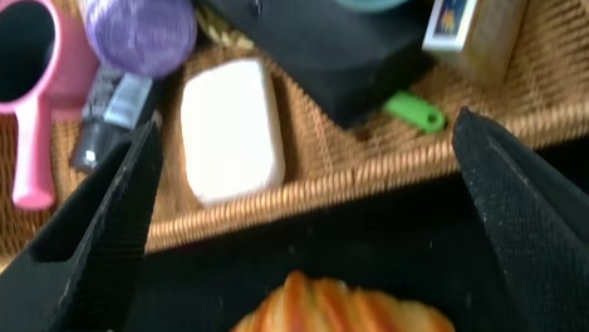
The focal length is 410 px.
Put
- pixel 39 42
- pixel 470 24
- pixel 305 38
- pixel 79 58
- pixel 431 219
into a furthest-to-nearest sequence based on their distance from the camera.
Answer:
pixel 39 42, pixel 79 58, pixel 431 219, pixel 305 38, pixel 470 24

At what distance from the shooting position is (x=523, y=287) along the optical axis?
9.2 centimetres

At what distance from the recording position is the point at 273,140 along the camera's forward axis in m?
0.242

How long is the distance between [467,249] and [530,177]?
0.485ft

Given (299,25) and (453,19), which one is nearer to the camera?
(453,19)

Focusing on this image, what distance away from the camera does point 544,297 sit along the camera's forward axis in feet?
0.278

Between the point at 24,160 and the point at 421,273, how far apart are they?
0.246 m

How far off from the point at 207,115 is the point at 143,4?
74mm

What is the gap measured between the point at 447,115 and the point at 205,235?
17.3cm

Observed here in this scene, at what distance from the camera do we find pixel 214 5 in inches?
9.53

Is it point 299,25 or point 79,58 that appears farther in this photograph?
point 79,58

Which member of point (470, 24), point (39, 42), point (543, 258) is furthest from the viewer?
point (39, 42)

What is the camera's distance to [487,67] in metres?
0.199

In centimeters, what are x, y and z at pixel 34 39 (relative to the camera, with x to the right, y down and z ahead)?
(-21.5, -10.4, 31.8)

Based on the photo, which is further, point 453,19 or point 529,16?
point 529,16

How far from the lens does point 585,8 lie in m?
0.209

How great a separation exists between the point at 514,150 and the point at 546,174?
0.033 feet

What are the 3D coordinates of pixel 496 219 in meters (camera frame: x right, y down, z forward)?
(0.049, 0.013, 0.101)

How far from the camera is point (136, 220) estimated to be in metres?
0.102

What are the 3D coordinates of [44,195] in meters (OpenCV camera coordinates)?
(-0.152, 0.018, 0.239)

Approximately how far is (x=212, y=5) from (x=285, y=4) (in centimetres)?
5.5

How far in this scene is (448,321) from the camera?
0.735ft

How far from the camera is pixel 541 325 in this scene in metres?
0.086
